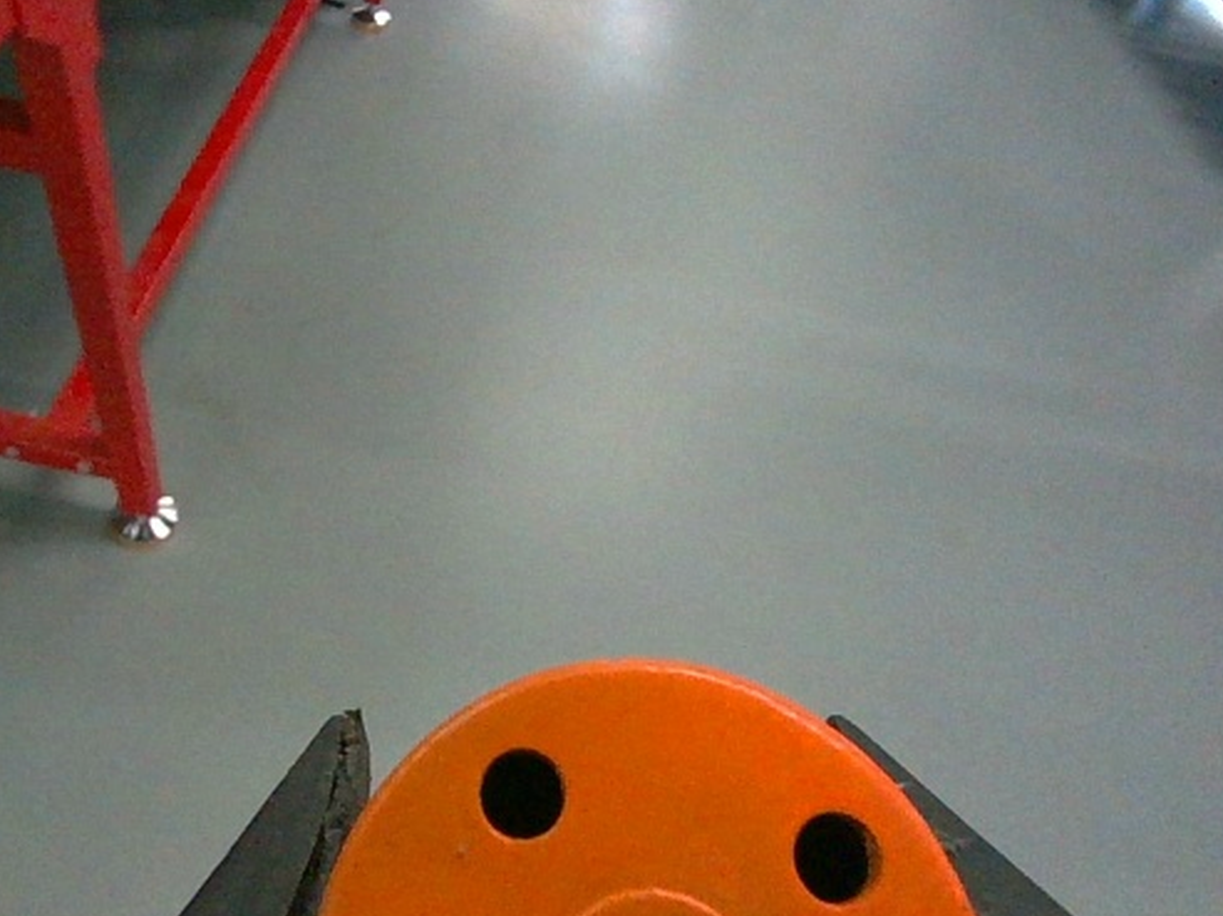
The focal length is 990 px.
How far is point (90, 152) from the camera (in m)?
0.778
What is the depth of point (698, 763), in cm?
6.8
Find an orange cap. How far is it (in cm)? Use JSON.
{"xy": [656, 889], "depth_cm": 6.6}
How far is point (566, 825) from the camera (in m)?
0.068
